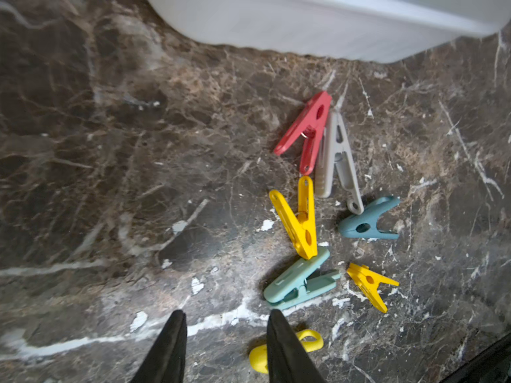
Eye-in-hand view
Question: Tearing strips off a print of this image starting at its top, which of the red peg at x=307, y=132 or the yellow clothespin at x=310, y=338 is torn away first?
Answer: The red peg

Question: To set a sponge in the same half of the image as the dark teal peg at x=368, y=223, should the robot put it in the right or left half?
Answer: Right

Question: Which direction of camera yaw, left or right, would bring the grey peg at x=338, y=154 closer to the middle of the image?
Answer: Right

